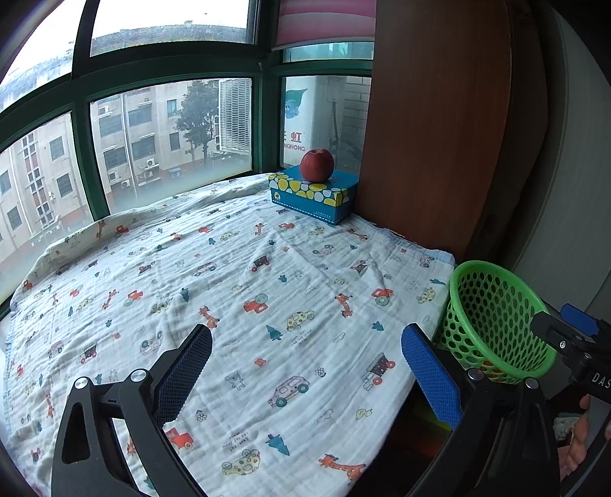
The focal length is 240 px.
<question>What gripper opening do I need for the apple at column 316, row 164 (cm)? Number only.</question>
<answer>8.6</answer>
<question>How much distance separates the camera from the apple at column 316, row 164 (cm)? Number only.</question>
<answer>52.9</answer>
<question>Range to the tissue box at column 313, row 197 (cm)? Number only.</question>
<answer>55.1</answer>
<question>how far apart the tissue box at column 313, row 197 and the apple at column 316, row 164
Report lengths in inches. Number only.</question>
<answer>3.1</answer>
